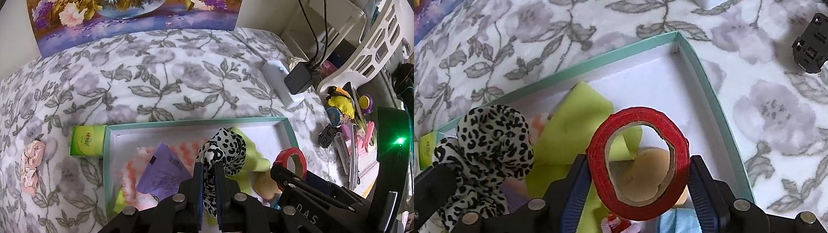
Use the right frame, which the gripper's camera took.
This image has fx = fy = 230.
Which lies at the greater depth: the red tape roll at (632, 119) or the floral tabletop at (785, 135)? Answer: the floral tabletop
Give the depth of the teal-rimmed box at (712, 93) relative to the camera. (Unit: centimeters) Answer: around 16.1 centimeters
Any idea how wide the red tape roll at (632, 119) is? (Unit: centimeters) Answer: around 5.1 centimeters
